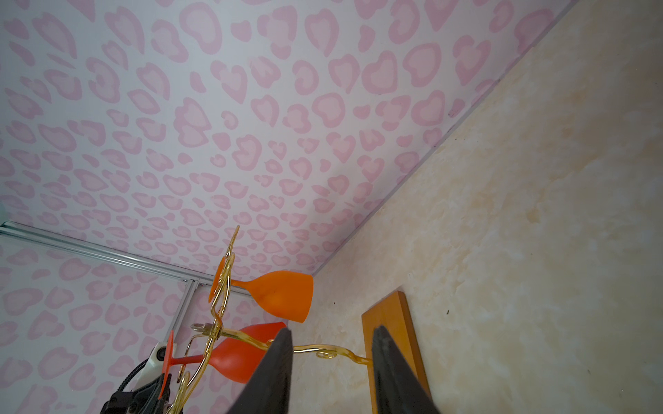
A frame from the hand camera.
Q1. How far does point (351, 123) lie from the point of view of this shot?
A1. 52.3cm.

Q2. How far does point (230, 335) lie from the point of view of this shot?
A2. 30.0cm.

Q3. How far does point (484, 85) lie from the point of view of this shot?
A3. 46.5cm.

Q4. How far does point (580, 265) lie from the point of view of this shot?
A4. 25.5cm.

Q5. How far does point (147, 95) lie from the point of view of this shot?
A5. 49.4cm.

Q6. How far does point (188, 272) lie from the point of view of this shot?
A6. 90.0cm.

